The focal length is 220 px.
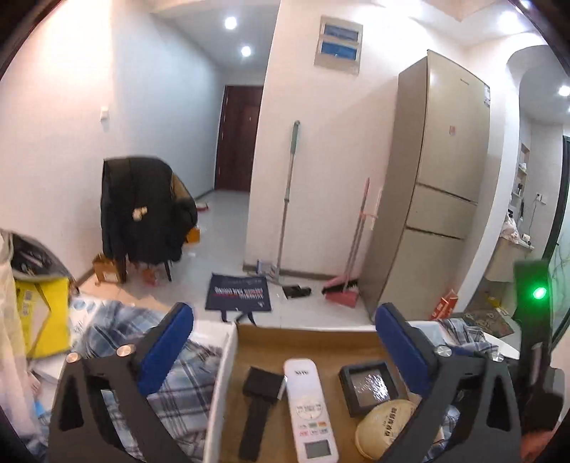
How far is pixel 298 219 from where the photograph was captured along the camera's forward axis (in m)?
1.583

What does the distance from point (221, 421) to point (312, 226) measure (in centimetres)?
149.1

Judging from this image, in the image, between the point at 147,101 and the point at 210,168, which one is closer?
the point at 147,101

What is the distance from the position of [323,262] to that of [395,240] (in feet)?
2.140

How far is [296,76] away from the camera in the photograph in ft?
3.912

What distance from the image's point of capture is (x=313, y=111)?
1292mm

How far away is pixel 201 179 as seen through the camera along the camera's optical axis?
3.491m

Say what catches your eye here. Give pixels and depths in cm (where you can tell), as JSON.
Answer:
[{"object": "cardboard box", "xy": [306, 337], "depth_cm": 26.4}, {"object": "round beige tin", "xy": [387, 424]}, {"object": "white remote", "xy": [311, 410], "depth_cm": 18.1}, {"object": "black square tray", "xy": [372, 388], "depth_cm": 20.7}]

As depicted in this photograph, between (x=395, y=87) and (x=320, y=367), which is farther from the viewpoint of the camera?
(x=395, y=87)

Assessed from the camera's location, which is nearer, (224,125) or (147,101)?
(147,101)

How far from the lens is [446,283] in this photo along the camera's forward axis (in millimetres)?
1195

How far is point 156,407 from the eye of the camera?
0.147m

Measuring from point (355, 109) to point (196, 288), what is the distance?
66.42 inches

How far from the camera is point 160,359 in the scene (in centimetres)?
6.8

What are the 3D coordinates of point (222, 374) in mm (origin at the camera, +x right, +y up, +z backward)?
(-63, -136, -186)

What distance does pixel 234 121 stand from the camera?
3619mm

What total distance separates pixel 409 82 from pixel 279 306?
5.711ft

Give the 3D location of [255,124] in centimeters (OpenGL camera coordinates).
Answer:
(-53.7, 214.5, -360.8)
